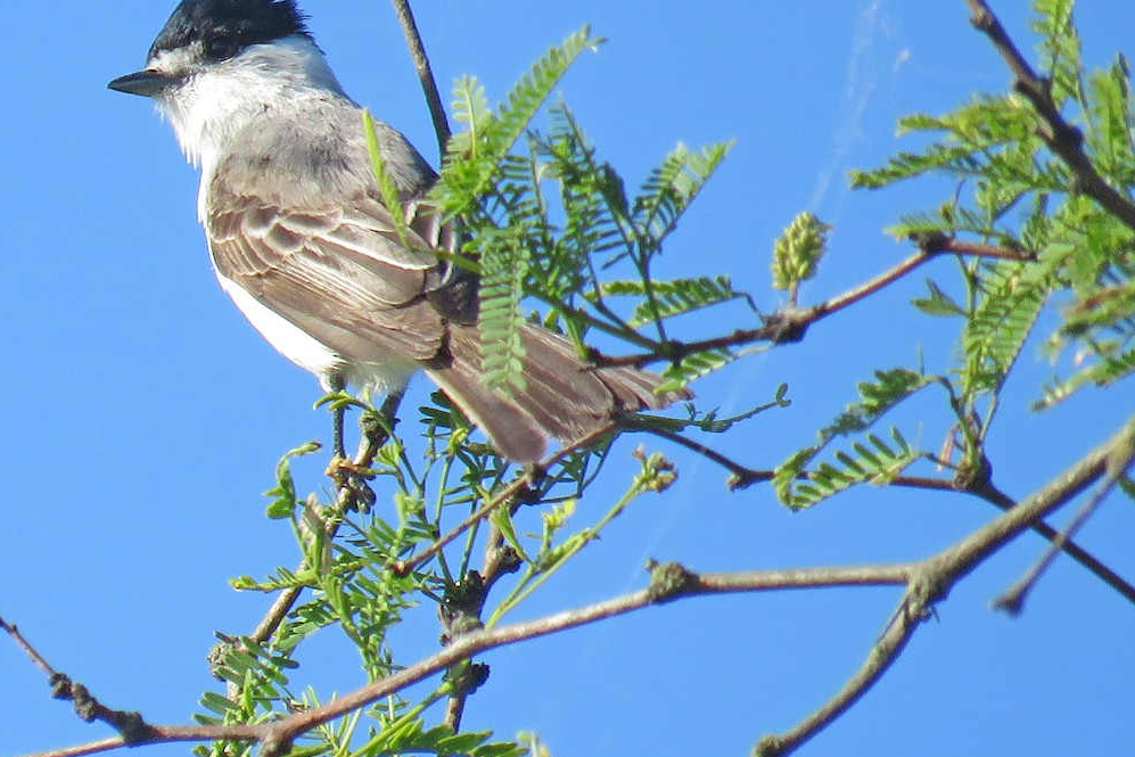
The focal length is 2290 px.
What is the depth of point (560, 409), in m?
0.340
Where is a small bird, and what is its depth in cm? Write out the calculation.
Pixel: (345, 225)
Opposite edges: (161, 29), (547, 447)
Size in pixels = √((547 - 161)² + (447 - 29)²) = 569 px
Actual size ≈ 11.2 cm
Distance = focal length · actual size / size in pixels = 2290 · 11.2 / 569 = 45.1 cm
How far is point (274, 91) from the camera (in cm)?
53.0
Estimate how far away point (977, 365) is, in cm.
25.2
